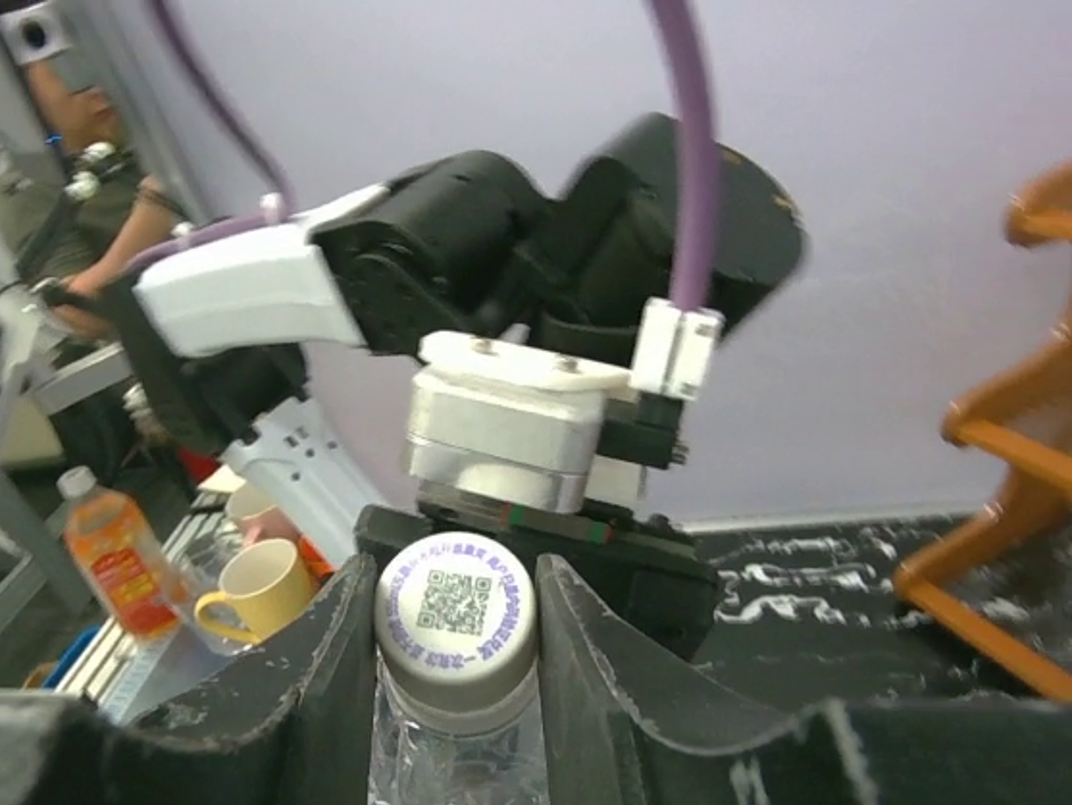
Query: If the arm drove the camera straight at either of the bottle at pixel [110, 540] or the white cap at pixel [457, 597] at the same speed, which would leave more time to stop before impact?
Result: the bottle
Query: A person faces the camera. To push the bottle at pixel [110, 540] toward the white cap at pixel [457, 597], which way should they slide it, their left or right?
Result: left
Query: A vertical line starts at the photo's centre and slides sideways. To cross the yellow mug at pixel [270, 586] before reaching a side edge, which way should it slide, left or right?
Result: left
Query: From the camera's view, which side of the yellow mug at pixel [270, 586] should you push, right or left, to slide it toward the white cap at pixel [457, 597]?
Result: left
